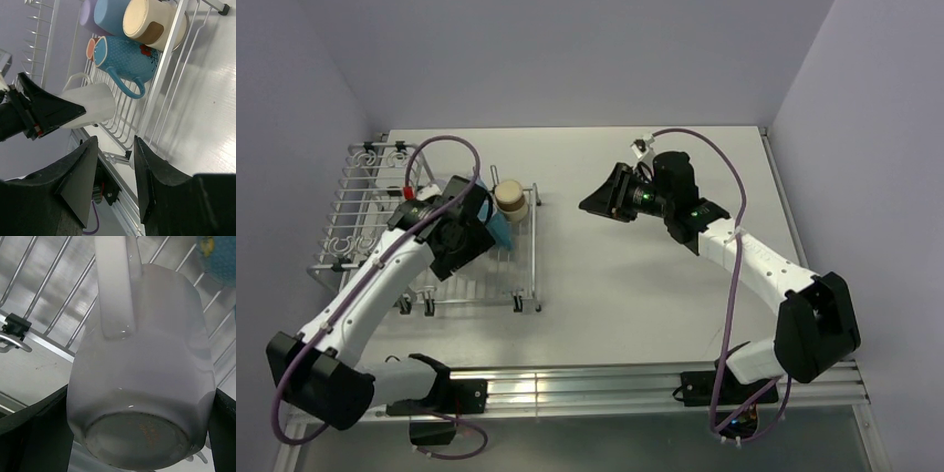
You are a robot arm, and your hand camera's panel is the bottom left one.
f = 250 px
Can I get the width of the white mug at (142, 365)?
2.5 in
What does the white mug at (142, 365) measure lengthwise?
4.6 in
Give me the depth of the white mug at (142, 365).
3.9 in
